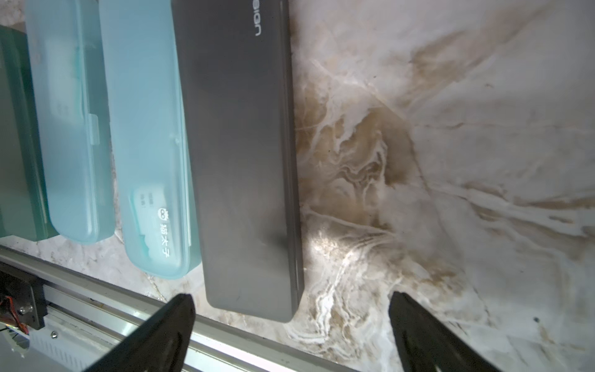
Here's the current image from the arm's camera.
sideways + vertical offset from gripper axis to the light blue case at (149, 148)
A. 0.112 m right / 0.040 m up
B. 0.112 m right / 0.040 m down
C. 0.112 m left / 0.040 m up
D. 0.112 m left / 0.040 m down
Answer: C
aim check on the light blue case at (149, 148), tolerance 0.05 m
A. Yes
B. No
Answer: B
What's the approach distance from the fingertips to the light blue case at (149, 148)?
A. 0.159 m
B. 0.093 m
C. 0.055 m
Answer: B
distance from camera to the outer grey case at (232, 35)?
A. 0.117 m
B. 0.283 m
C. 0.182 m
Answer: A
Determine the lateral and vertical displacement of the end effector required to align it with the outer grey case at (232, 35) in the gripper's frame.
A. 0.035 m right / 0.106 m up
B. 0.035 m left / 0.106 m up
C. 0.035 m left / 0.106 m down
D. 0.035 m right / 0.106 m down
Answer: B
